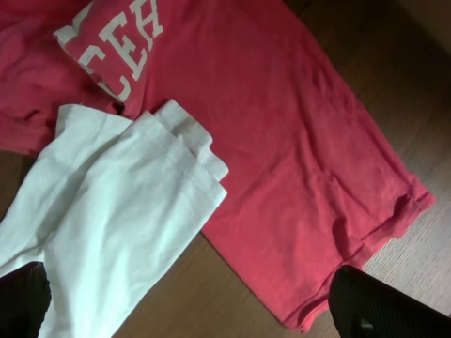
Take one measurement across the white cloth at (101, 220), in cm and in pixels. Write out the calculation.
Real size: about 16.9 cm
Opposite edges: (26, 178), (173, 260)
Apparent size = sqrt((173 - 26)^2 + (260 - 178)^2) = 168 px
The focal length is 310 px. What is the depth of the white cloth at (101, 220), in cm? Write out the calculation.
Depth = focal length * real size / apparent size = 310 * 16.9 / 168 = 31.2 cm
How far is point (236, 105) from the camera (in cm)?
33.5
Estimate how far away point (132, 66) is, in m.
0.277
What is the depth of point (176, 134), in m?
0.316
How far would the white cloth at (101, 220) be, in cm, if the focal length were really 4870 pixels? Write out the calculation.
Depth = focal length * real size / apparent size = 4870 * 16.9 / 168 = 489.9 cm
